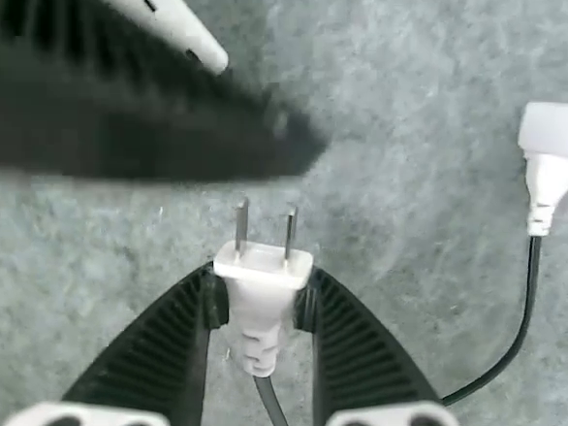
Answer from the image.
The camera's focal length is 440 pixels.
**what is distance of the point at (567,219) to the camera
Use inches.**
8.5 in

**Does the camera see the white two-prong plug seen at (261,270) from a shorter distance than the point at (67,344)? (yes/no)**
Yes

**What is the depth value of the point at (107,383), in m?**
0.082 m

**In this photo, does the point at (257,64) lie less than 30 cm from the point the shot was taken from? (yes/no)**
Yes

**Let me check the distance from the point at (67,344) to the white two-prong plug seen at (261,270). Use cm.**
12.1 cm

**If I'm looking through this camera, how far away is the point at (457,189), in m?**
0.200 m

